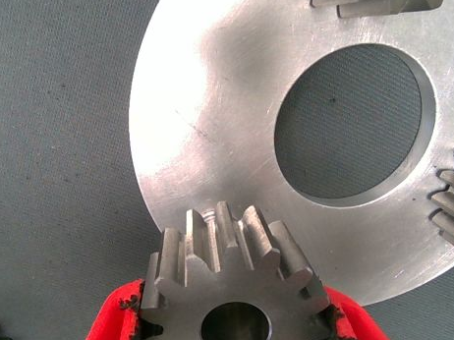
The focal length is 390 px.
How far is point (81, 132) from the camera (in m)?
0.121
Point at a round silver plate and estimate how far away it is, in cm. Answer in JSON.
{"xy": [235, 32], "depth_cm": 10.5}
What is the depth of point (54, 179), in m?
0.126
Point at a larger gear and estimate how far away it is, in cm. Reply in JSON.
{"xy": [235, 294], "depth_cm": 7.8}
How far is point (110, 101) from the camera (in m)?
0.117
